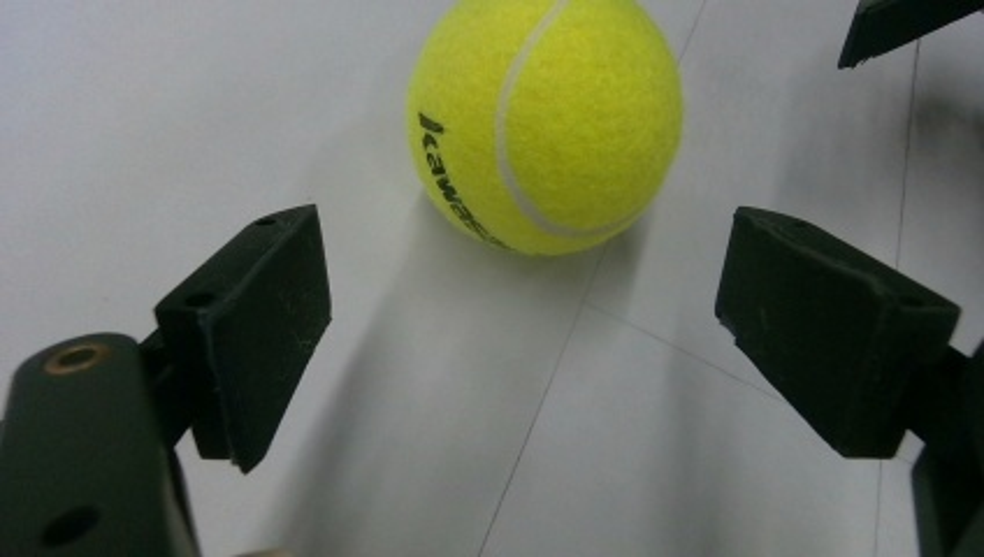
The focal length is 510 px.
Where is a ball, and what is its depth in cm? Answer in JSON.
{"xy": [544, 98], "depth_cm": 9.6}
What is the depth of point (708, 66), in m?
0.199
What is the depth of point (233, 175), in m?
0.144
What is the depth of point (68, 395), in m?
0.059
